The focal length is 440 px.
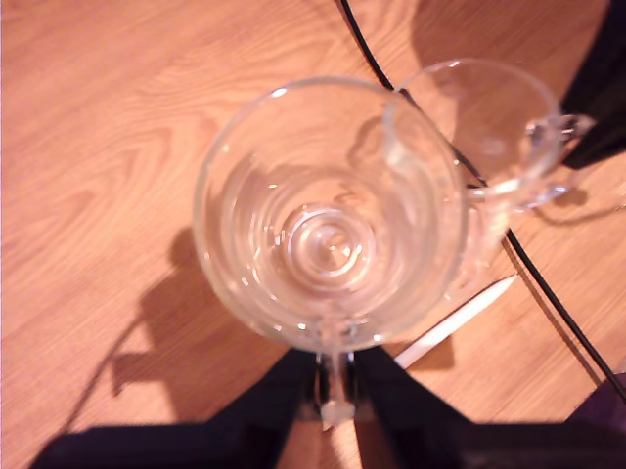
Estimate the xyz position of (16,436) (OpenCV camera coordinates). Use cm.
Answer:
(-16.4, 10.3, 23.5)

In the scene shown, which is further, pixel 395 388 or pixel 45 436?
pixel 45 436

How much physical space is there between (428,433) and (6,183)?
1.018 ft

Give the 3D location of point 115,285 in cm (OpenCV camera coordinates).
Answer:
(-12.2, 2.5, 26.1)

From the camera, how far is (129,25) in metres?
0.32

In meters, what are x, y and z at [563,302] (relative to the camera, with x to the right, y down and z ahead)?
(0.146, 0.036, 0.271)

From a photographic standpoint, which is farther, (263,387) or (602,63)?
(602,63)

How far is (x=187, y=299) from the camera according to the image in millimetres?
261

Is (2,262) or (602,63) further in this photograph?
(2,262)

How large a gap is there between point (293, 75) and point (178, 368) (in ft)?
0.68

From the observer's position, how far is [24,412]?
23.8cm

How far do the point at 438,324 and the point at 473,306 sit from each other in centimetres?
2.4

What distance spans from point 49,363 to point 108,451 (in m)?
0.23

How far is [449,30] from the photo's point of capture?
0.33 m

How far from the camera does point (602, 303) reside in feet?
0.89

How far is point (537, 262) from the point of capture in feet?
0.91

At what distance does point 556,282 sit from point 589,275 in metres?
0.02

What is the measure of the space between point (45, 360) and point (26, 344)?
0.01 metres

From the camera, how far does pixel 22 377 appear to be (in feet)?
0.80

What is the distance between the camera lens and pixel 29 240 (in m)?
0.27

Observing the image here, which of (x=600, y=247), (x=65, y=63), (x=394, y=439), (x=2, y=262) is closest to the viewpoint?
(x=394, y=439)

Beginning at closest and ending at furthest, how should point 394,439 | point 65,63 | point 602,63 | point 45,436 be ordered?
point 394,439 < point 602,63 < point 45,436 < point 65,63

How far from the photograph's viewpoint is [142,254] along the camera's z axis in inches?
10.53
